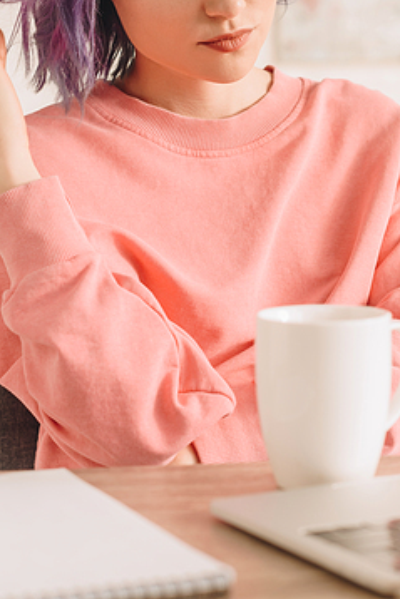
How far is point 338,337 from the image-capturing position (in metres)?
0.59

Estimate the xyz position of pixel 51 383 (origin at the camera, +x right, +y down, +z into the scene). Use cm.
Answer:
(-11, 6, 89)

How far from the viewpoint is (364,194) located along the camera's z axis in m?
1.09

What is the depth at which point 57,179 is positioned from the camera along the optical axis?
0.92 meters

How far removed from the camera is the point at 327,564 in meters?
0.48

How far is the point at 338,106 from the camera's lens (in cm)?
114

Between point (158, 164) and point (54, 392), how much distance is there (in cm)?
27

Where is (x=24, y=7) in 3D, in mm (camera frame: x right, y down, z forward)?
(-164, -273, 1097)

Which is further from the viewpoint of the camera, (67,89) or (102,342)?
(67,89)

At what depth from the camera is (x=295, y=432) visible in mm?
602

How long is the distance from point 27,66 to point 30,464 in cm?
38

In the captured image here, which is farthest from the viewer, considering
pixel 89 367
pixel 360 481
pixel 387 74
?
pixel 387 74

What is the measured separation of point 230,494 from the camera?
2.03 ft

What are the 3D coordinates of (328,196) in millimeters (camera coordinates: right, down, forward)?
(119, -95, 1083)

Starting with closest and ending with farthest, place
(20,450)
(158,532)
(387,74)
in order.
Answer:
(158,532), (20,450), (387,74)

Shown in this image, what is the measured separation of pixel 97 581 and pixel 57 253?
18.3 inches

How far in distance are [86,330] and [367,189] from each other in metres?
0.34

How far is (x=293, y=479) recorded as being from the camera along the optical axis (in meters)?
0.61

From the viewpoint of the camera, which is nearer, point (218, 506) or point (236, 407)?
point (218, 506)

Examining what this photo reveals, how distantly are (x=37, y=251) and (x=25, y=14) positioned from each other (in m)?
0.32

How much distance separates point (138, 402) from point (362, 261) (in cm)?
26

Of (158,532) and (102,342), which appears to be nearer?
(158,532)

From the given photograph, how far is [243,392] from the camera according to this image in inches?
38.4
